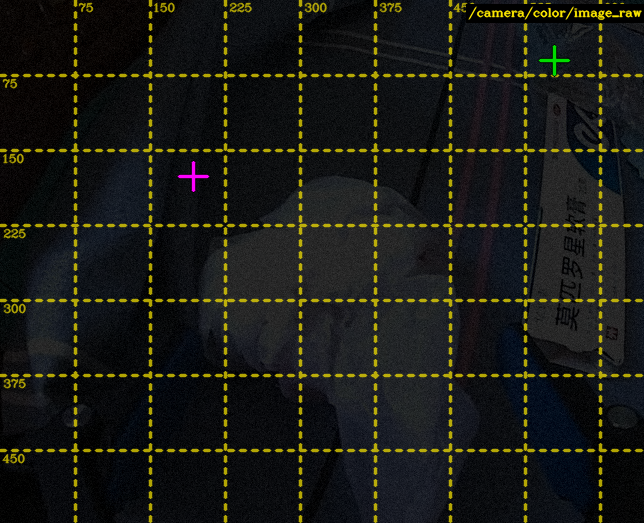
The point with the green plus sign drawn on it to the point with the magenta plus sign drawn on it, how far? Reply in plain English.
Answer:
The distance separating the point with the green plus sign drawn on it and the point with the magenta plus sign drawn on it is roughly 19.3 cm.
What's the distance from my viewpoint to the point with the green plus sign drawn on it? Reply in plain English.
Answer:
The depth of the point with the green plus sign drawn on it is 19.0 cm.
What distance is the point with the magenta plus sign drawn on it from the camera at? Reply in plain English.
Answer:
From where the picture was taken, the point with the magenta plus sign drawn on it is about 14.2 cm away.
